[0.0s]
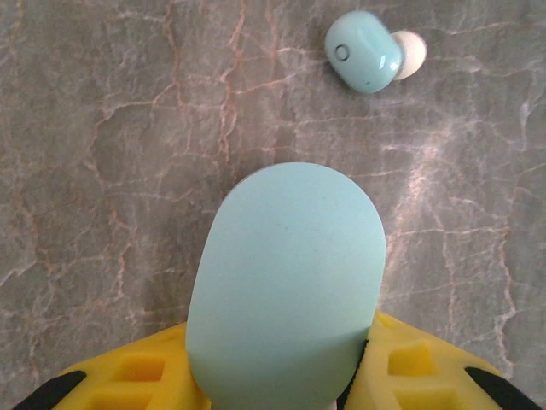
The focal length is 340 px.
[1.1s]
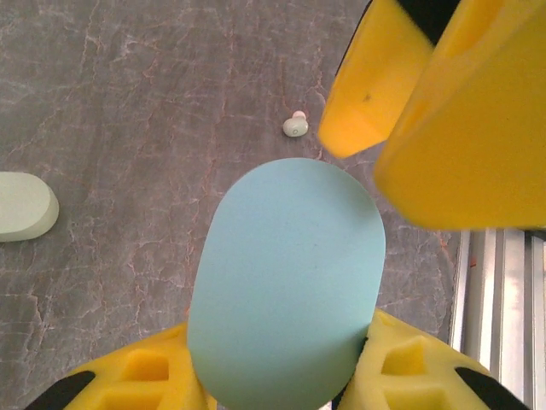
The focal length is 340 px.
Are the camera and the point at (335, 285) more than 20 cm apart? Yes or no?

No.

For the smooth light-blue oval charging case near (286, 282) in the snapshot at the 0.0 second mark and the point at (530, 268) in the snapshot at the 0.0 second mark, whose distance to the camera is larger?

I'd go with the point at (530, 268) in the snapshot at the 0.0 second mark.

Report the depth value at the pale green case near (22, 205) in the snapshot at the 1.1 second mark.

Maybe 19.9 cm.

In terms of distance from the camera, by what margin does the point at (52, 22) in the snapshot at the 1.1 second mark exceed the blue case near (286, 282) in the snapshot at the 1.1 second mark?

Looks like 21.0 cm.

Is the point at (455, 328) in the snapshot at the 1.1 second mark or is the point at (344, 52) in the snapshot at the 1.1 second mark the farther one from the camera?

The point at (344, 52) in the snapshot at the 1.1 second mark lies farther out.

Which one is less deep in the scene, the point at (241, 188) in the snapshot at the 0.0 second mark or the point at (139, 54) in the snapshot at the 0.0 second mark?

Going with the point at (241, 188) in the snapshot at the 0.0 second mark.

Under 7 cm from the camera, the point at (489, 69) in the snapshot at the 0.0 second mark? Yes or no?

No.

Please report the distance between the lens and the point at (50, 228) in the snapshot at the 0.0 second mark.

The camera is 9.2 cm from the point at (50, 228) in the snapshot at the 0.0 second mark.

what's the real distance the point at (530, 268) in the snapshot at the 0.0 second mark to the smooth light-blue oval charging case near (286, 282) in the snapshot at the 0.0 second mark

Roughly 8.5 cm in a straight line.

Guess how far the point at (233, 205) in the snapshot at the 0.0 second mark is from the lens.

That's 7.0 cm.

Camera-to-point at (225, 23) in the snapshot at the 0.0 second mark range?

Roughly 9.4 cm.

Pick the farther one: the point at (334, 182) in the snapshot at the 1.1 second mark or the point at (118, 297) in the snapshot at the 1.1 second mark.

The more distant is the point at (118, 297) in the snapshot at the 1.1 second mark.

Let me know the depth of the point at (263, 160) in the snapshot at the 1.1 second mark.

The depth is 27.6 cm.

